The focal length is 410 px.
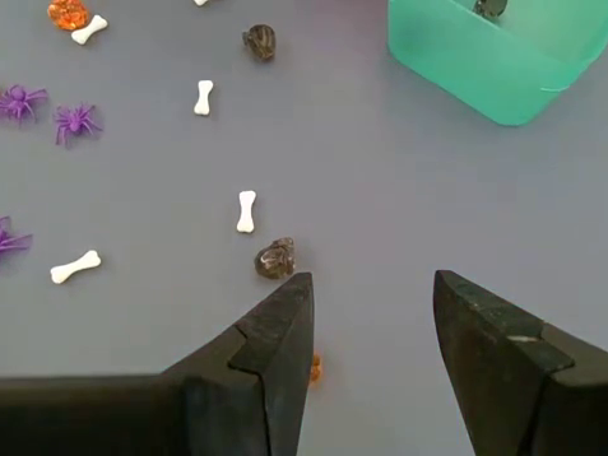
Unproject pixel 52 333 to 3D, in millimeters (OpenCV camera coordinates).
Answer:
(-128, 54, 220)

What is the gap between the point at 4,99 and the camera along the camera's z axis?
27.5cm

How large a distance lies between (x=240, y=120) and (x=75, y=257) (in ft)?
0.406

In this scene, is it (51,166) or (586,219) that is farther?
(51,166)

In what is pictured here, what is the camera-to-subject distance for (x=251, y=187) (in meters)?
0.247

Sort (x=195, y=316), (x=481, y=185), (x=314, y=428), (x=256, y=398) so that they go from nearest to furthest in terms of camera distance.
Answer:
(x=256, y=398)
(x=314, y=428)
(x=195, y=316)
(x=481, y=185)

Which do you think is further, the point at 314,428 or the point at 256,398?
the point at 314,428

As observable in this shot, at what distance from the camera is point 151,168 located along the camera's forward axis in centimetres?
25.4

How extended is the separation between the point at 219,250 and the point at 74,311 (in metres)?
0.080

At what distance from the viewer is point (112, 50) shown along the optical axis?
0.951 ft

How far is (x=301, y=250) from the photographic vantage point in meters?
0.231

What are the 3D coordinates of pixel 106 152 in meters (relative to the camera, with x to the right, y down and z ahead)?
(-0.120, -0.046, 0.259)

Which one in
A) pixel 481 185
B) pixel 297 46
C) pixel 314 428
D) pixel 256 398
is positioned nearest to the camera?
pixel 256 398

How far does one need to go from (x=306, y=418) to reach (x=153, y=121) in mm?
197

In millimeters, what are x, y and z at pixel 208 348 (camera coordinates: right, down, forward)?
(-16, 20, 69)

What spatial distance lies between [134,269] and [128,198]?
4.4cm

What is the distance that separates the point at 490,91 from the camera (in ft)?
0.791

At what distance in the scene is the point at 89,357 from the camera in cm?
21.4

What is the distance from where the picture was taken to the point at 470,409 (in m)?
0.082

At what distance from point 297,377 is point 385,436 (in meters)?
0.137

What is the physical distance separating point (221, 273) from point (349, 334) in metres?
0.077

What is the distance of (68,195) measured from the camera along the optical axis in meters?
0.249

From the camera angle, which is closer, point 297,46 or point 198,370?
point 198,370
